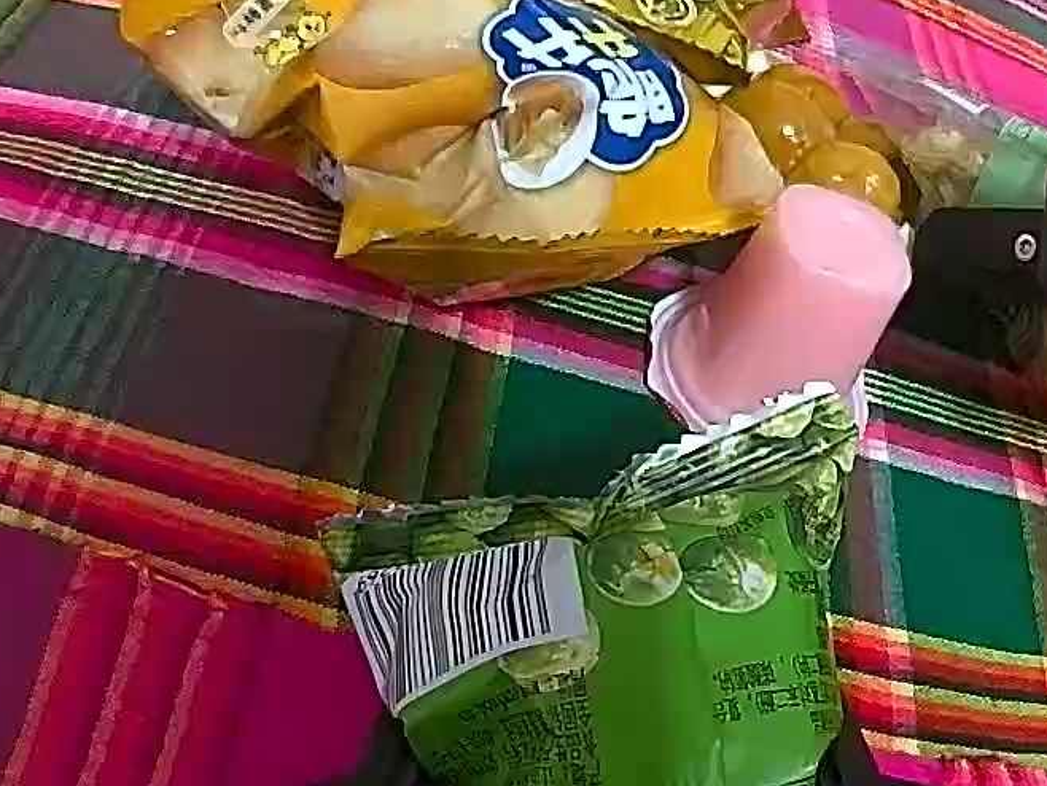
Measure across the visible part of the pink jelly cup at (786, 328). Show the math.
True size ~ 5.2 cm
Edges: (685, 421), (896, 228)
Size in the image = sqrt((896 - 685)**2 + (421 - 228)**2) = 286 px
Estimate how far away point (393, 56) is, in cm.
13.9
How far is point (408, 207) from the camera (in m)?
0.13
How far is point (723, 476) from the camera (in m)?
0.11
